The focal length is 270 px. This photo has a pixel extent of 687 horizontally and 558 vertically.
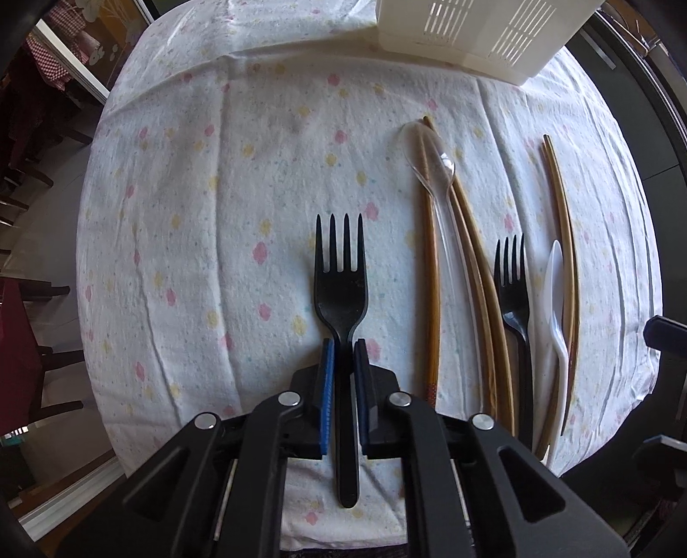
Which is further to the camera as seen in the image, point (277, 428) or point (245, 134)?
point (245, 134)

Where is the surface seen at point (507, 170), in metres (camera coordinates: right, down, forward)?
(0.106, -0.071, 0.140)

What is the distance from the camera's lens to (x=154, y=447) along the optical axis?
11.8 cm

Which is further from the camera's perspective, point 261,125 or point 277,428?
point 261,125

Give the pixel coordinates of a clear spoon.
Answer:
[427,162]

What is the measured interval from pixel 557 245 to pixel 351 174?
0.476 ft

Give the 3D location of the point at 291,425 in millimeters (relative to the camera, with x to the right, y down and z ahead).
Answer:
(-16, 44, 71)

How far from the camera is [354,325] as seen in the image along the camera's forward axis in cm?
12.5

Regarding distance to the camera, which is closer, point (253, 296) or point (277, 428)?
point (277, 428)

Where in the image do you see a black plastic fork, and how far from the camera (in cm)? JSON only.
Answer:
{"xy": [340, 284], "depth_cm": 12.8}

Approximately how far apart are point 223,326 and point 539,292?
0.19 metres

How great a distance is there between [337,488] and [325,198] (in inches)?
6.39

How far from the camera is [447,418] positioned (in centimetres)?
7.2

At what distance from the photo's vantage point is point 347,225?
132 mm

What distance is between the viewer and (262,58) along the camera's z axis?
14.1 centimetres

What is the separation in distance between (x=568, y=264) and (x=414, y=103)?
148mm

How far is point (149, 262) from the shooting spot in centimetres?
12.9

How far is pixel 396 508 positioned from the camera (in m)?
0.12

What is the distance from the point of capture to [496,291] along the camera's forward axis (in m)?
0.13
